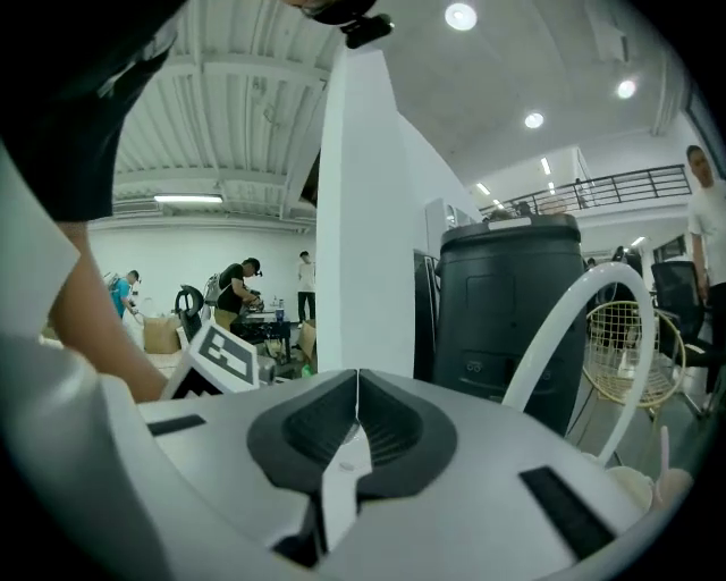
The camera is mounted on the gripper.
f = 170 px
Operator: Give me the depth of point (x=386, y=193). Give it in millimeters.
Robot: 443
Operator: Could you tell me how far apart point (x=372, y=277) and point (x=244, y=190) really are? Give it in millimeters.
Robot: 3190
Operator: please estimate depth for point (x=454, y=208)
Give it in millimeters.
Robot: 1869
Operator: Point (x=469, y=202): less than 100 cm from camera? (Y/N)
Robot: N
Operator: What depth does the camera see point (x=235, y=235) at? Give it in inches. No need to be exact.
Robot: 118
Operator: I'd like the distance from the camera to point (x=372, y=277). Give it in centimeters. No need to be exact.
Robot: 41
